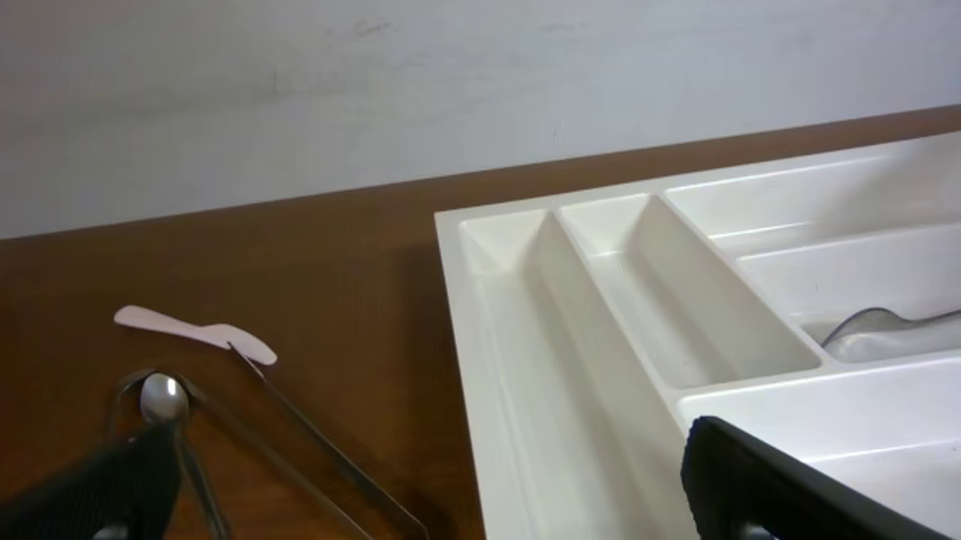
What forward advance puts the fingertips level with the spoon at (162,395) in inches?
roughly 7.8 inches
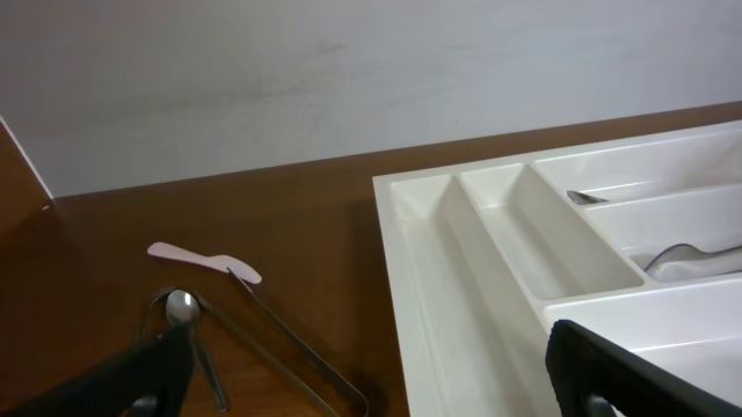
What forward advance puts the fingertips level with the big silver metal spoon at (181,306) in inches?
roughly 7.8 inches
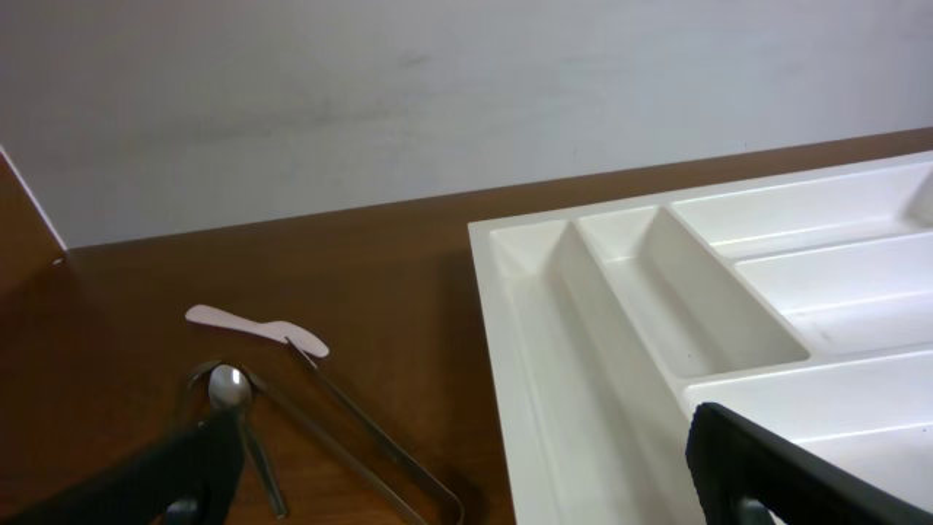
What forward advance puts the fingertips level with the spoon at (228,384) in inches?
roughly 7.8 inches
